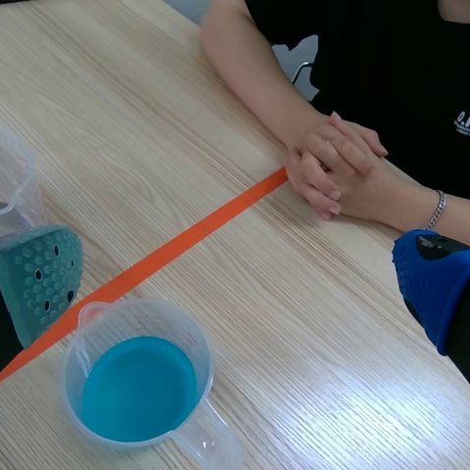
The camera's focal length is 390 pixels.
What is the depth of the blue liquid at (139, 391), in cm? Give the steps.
Actual span ~ 7.4 cm
Opposite edges: (139, 337), (139, 441)
Span in the image = 441 - 337 = 104 px
Depth = focal length * actual span / span in the image = 390 * 7.4 / 104 = 27.8 cm
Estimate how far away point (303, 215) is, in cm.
46.8
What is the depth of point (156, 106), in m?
0.522
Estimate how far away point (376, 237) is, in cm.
47.5
